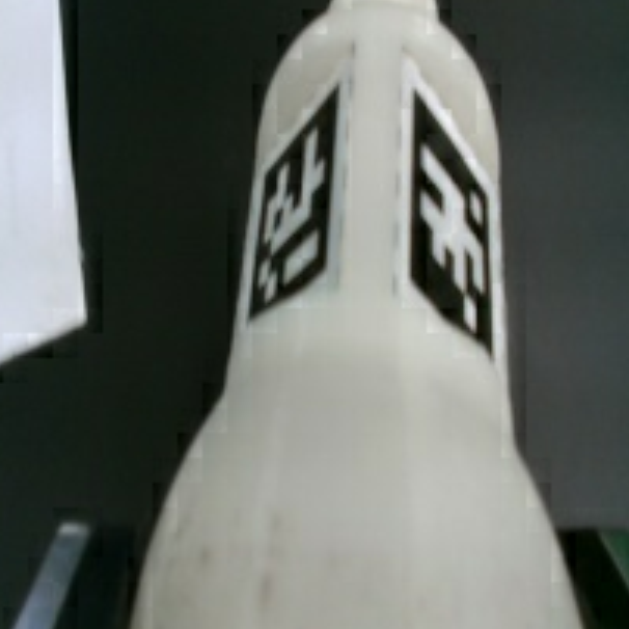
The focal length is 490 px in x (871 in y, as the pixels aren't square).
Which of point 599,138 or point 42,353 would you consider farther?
point 599,138

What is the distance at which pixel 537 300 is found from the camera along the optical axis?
0.610 ft

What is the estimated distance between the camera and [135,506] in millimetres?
168

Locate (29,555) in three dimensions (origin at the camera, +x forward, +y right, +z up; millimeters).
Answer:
(165, -95, -45)

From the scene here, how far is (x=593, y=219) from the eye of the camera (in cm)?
19.3

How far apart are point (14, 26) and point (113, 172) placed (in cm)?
6.0

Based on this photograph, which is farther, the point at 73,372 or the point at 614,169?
the point at 614,169

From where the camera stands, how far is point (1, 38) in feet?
0.658

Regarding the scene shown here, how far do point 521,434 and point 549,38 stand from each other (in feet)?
0.319

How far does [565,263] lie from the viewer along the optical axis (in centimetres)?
18.9

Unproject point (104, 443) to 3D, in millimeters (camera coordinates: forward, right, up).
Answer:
(172, -74, -25)

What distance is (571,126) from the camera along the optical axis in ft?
0.656

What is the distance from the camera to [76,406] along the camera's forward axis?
0.572 feet

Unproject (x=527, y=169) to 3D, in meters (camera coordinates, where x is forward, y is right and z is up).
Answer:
(0.196, 0.084, 0.032)

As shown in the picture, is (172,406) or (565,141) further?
(565,141)

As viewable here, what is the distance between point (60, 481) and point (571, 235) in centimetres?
19.4

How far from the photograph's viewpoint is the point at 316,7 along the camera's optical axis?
0.679ft

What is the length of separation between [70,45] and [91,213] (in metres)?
0.045

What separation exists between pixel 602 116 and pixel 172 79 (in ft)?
0.573

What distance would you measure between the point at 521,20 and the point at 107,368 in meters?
0.184

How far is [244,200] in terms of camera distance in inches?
7.49
